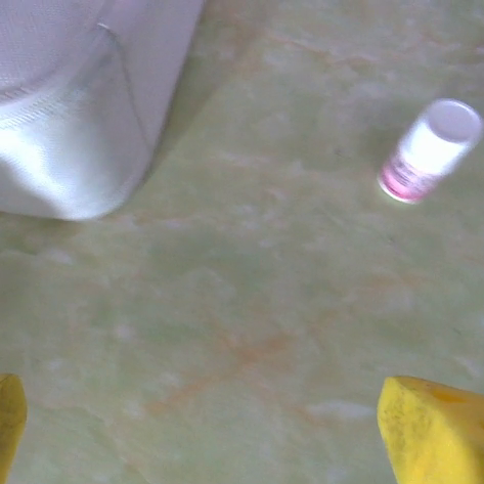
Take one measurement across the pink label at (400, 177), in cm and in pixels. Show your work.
Actual size ~ 2.6 cm
Edges: (383, 169), (430, 192)
Size in the image = sqrt((430 - 383)**2 + (192 - 169)**2) = 52 px
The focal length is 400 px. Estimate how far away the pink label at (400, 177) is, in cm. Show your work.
Distance = focal length * actual size / size in the image = 400 * 2.6 / 52 = 20.0 cm
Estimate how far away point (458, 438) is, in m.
0.067
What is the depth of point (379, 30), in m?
0.271
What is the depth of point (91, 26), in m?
0.156
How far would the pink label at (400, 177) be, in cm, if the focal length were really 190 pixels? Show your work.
Distance = focal length * actual size / size in the image = 190 * 2.6 / 52 = 9.5 cm
